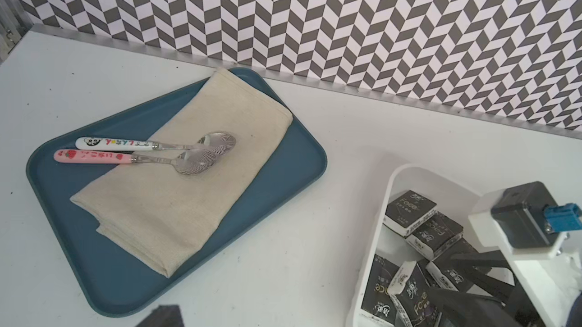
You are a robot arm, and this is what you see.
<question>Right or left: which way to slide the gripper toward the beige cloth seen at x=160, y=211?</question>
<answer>left</answer>
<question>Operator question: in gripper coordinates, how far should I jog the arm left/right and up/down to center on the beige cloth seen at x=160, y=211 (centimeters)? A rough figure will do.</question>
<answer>17 centimetres left, then 15 centimetres down</answer>
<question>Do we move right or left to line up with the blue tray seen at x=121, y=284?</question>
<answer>left</answer>
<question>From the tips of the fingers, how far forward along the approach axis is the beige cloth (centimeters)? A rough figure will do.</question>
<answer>22 centimetres</answer>
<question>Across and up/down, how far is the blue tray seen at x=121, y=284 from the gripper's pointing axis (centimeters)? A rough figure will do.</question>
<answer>19 centimetres left, then 19 centimetres down</answer>
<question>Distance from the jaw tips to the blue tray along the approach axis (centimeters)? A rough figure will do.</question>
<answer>15 centimetres</answer>
